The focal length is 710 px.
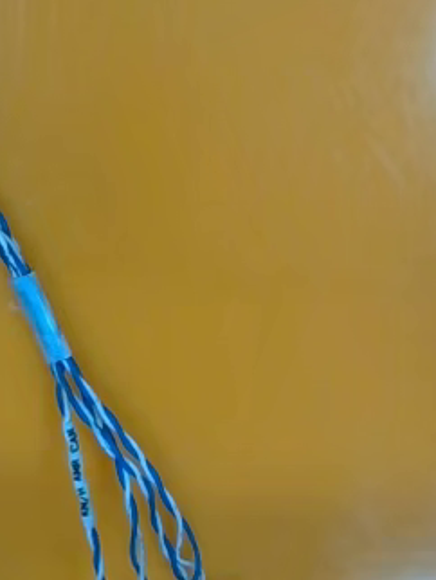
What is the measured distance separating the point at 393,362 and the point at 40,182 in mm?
84

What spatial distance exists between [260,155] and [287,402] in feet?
0.176

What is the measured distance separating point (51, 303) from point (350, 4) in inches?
3.28

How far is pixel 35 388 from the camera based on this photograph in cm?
15.0

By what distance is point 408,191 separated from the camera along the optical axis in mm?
148

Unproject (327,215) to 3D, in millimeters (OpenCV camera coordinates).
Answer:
(22, -15, 148)

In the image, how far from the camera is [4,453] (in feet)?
0.501

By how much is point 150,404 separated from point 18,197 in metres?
0.052

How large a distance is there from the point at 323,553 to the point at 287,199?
0.083m

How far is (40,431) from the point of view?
0.153 meters

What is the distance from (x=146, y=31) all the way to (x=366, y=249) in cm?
6.2

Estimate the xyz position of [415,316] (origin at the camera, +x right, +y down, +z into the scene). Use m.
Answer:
(0.042, 0.006, 0.155)

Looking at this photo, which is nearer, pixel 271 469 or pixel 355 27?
pixel 355 27

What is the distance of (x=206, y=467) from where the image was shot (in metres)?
0.158

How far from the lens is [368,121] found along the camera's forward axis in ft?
0.473

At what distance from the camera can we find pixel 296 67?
0.461 ft

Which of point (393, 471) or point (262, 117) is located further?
point (393, 471)

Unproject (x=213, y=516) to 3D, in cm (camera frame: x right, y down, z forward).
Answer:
(-0.1, 5.2, 16.2)

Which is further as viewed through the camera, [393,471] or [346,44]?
[393,471]

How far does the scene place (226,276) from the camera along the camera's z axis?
0.489 ft

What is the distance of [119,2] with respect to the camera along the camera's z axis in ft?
0.442
